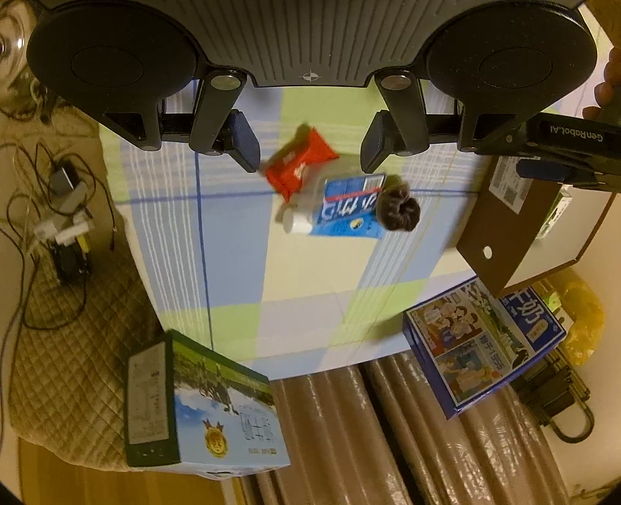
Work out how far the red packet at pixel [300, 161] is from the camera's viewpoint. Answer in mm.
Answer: The distance from the camera to the red packet at pixel [300, 161] comes out to 256mm.
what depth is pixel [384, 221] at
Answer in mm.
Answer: The camera depth at pixel [384, 221] is 317mm.
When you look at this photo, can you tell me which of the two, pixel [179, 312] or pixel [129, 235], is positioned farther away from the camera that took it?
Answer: From the camera's viewpoint, the farther of pixel [179, 312] and pixel [129, 235] is pixel [179, 312].
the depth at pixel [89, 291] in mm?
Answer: Relative to the camera, pixel [89, 291] sits at a depth of 551mm.
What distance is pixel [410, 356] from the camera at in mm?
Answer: Along the camera's viewing axis, pixel [410, 356] is 1649mm out.
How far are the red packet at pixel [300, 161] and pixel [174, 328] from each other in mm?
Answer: The vector from the red packet at pixel [300, 161] to pixel [174, 328] has a length of 313mm.
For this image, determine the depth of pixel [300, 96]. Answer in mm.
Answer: In camera coordinates, pixel [300, 96] has a depth of 237mm.
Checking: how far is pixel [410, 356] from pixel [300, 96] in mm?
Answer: Measured in 3D, the distance from pixel [410, 356] to pixel [300, 96] is 1785mm.
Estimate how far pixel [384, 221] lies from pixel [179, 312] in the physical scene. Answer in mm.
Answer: As the crow flies, pixel [179, 312] to pixel [384, 221] is 298mm.
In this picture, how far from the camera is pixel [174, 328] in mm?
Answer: Looking through the camera, pixel [174, 328] is about 389mm away.
